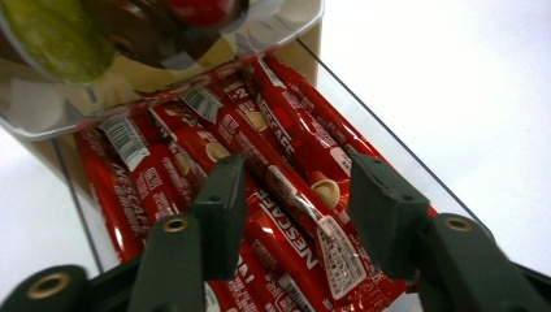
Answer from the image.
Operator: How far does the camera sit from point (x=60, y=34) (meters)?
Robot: Point (x=60, y=34) sits about 0.081 meters away.
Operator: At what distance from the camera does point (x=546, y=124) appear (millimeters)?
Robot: Maybe 214 millimeters.
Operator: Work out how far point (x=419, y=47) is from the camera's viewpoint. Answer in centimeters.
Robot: Point (x=419, y=47) sits about 28.7 centimeters away.
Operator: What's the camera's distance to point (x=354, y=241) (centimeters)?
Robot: 10.0 centimeters, roughly.
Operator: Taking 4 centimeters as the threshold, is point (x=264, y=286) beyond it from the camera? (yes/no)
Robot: Yes.
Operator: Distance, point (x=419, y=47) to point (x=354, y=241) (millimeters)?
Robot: Somewhere around 263 millimeters.
